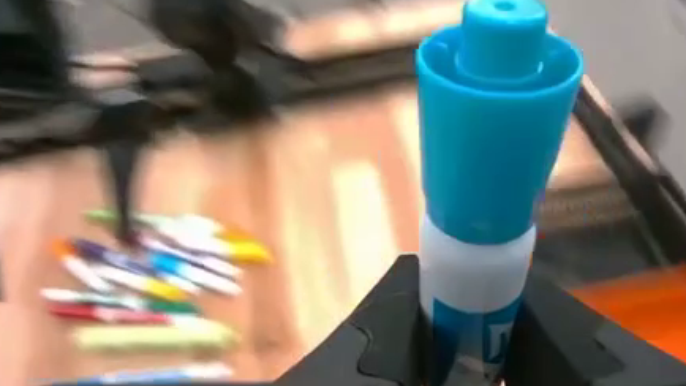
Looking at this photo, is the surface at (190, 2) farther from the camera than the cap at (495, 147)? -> yep
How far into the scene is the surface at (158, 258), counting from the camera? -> about 47.6 cm
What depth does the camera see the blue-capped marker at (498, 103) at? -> about 5.6 cm
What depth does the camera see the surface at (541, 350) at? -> about 7.0 cm
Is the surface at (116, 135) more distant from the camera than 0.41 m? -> nope
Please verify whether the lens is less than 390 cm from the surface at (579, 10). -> yep
